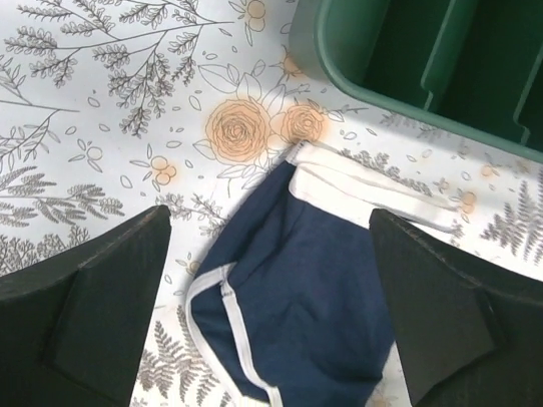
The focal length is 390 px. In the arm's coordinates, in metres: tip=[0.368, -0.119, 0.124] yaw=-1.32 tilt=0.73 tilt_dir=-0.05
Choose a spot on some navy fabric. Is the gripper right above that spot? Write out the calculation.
Navy fabric: at (304, 277)
Going straight down, the gripper lands at: (229, 168)
Offset right in the picture ≈ 0.049 m
Offset up in the picture ≈ -0.076 m
Picture right, in the arm's axes = (cos(yaw), sin(yaw)) = (cos(-1.32), sin(-1.32)) = (0.248, -0.969)
Picture up, in the arm's axes = (-sin(yaw), cos(yaw)) = (0.969, 0.248)
Move = offset right * picture right + offset up * picture up = 0.049 * (0.248, -0.969) + (-0.076) * (0.969, 0.248) = (-0.061, -0.066) m
Goal = tip + move = (0.368, -0.119) + (-0.061, -0.066) = (0.307, -0.185) m
Distance to move = sqrt((-0.061)^2 + (-0.066)^2) = 0.090 m
Lined up (within 0.02 m)? 0.090 >= 0.02, so no
